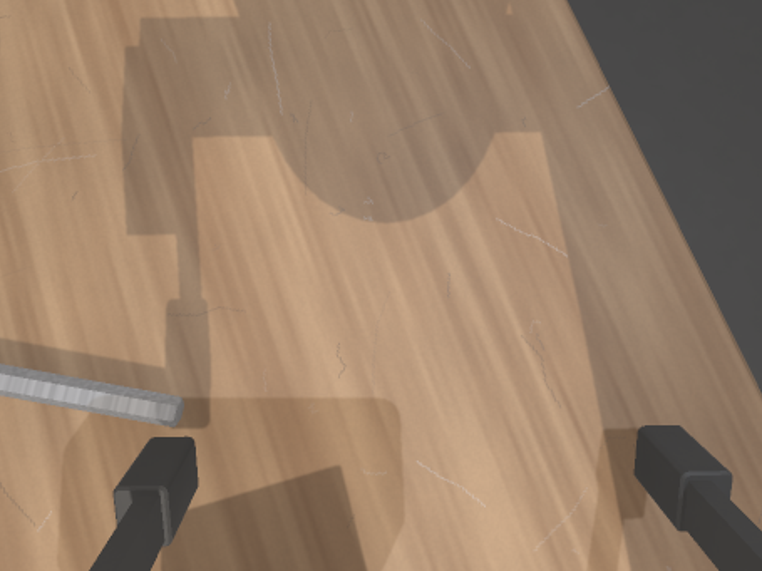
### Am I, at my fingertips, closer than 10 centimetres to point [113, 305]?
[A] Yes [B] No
A

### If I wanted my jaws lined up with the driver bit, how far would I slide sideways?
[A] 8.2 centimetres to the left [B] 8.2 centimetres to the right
A

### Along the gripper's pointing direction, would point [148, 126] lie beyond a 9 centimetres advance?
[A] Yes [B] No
B

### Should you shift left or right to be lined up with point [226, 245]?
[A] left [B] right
A

